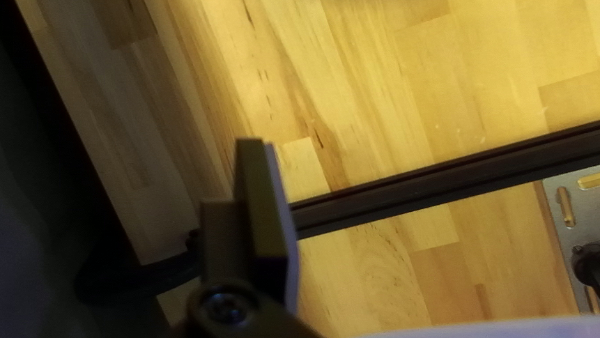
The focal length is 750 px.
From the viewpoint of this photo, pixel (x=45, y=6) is 47.1 cm away.
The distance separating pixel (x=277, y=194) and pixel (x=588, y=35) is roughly 39.0 cm.
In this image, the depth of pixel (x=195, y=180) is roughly 51.7 cm.
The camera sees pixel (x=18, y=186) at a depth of 60.1 cm.
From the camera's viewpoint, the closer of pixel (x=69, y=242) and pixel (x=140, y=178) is pixel (x=140, y=178).
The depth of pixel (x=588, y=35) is 46.4 cm.
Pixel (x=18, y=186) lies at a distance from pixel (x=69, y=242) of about 8.1 cm.
